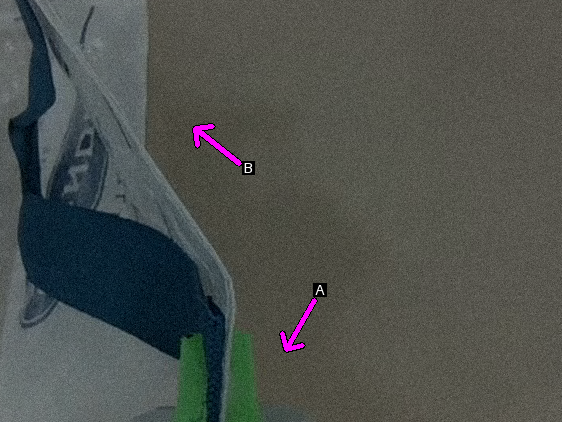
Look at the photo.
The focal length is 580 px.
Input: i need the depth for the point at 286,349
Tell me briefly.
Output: The point at 286,349 has a depth from the camera of 0.368m.
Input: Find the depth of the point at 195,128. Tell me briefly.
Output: The distance between the lens and the point at 195,128 is 0.364m.
